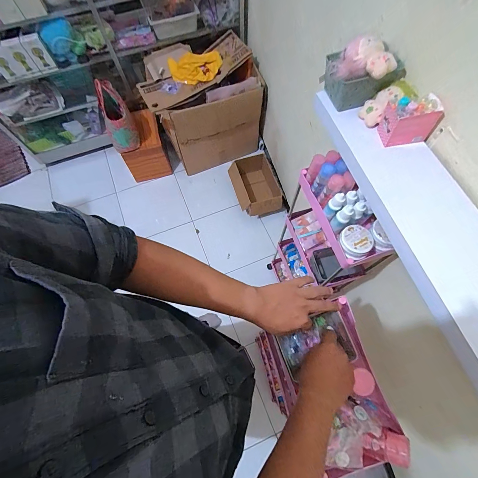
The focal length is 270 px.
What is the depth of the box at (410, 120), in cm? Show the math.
Opposite edges: (380, 119), (442, 119)
True size: about 12.6 cm
Size in the image = 442 - 380 = 62 px
Depth = focal length * true size / size in the image = 270 * 12.6 / 62 = 54.9 cm
